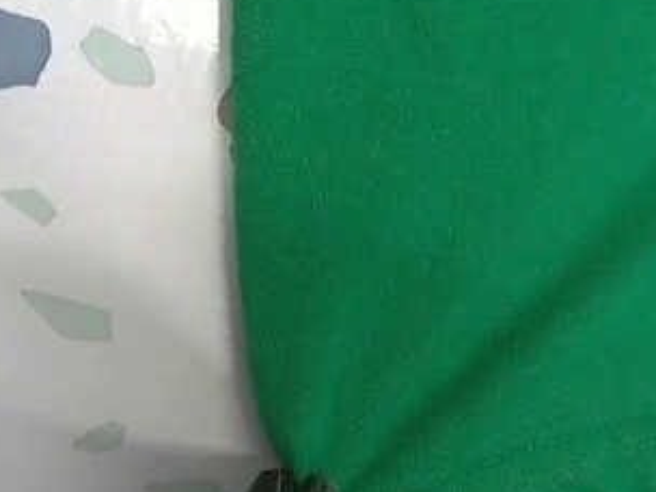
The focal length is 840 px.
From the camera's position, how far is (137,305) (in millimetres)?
139

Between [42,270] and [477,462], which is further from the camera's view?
[477,462]

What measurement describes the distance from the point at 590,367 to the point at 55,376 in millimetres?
103

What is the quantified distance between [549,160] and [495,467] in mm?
60

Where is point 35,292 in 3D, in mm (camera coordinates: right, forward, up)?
(-46, 134, -8)

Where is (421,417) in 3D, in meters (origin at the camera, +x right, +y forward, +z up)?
(0.018, 0.157, -0.033)

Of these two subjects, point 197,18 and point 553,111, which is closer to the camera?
point 197,18

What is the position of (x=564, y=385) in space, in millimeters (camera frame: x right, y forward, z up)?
(48, 166, -28)

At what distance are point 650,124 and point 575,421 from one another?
6.0 centimetres

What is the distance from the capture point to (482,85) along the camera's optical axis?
0.153m

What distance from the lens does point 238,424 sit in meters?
0.147

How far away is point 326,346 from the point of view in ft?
0.489

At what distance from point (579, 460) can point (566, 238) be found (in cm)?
4.7

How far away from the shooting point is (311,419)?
0.490ft

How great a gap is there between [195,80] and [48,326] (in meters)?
0.046

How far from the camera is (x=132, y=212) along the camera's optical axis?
0.449ft

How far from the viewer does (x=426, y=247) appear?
15.3 centimetres

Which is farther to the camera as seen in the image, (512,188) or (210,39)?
(512,188)

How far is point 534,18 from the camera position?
0.506 feet

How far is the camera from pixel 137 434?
0.466 ft

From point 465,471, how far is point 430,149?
0.062 metres
